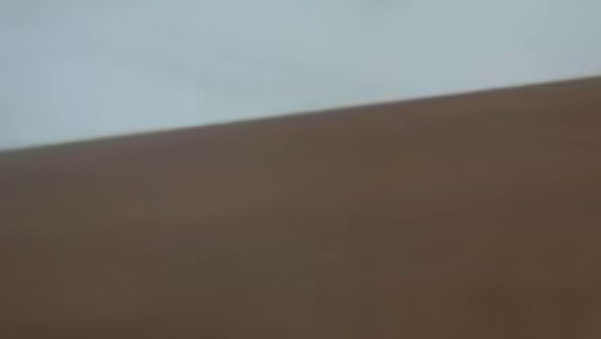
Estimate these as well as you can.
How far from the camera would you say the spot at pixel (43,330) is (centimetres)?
Its depth is about 48.6 cm.
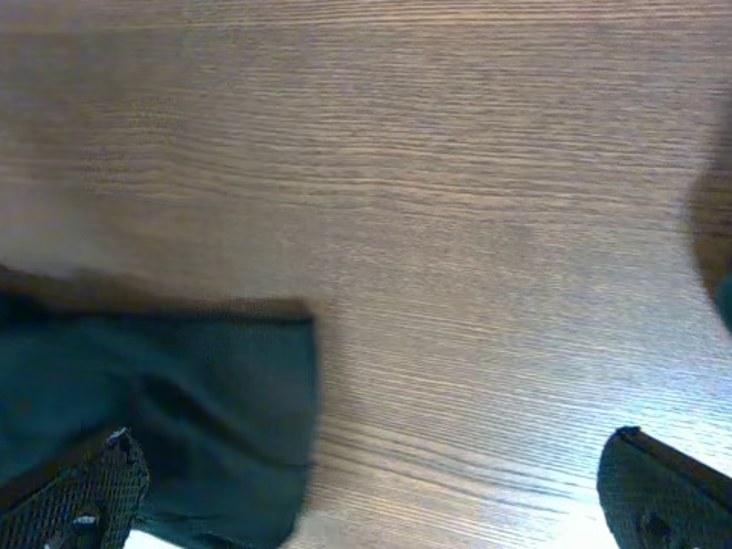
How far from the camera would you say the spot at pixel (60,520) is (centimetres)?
Its depth is about 7.3 cm.
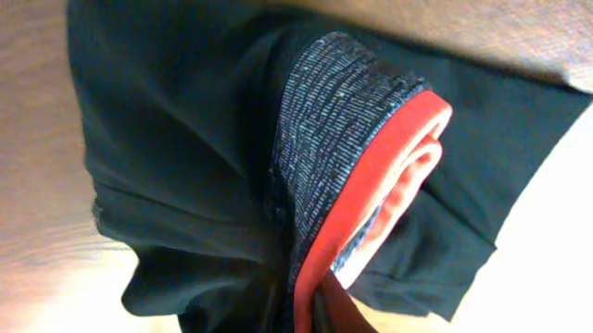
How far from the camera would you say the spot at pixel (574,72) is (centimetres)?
Its depth is about 14.1 cm.
